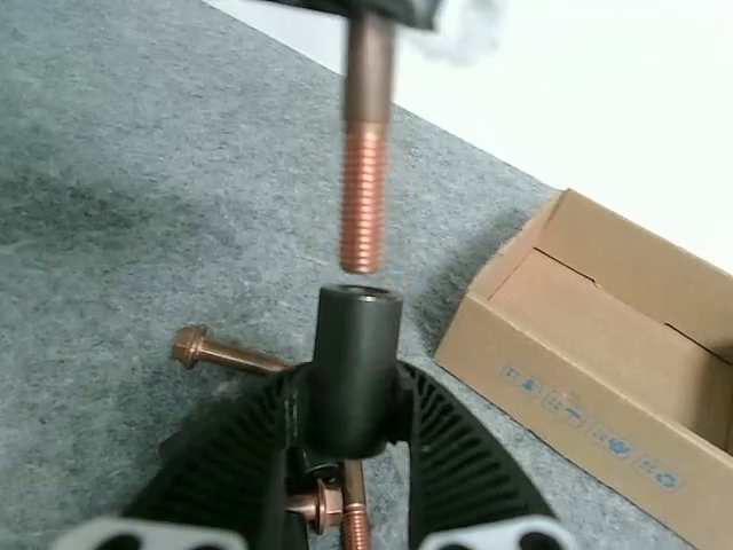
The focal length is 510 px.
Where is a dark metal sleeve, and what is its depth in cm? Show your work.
Pixel: (352, 377)
Edges: (310, 366), (395, 378)
Span in the image = √((395 - 310)² + (378 - 366)²) = 86 px
Physical span ≈ 2.0 cm
Distance from the camera = focal length × physical span / span in the image = 510 × 2.0 / 86 = 11.9 cm
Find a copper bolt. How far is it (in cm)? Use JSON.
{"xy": [370, 62], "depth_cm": 9.0}
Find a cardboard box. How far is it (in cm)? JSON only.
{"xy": [591, 329], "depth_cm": 31.6}
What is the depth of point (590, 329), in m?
0.316
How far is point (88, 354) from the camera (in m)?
0.219
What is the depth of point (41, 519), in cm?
17.1
